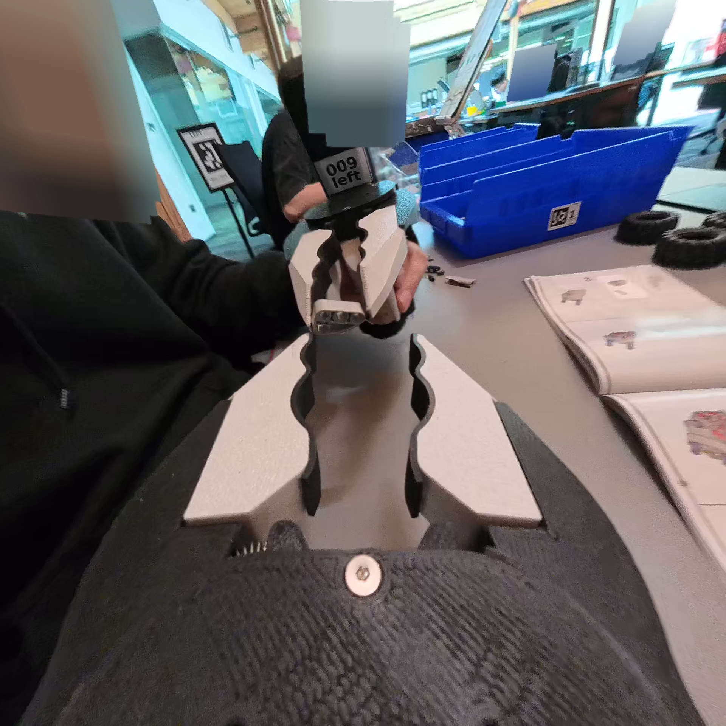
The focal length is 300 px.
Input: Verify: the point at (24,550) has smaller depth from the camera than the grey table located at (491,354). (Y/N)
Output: Y.
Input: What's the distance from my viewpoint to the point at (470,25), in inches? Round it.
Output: 173
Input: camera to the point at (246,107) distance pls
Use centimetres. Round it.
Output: 495
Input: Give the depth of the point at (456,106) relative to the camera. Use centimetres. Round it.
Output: 107
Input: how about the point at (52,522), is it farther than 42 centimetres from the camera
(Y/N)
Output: N.
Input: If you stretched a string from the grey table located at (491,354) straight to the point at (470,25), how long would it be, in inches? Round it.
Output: 257
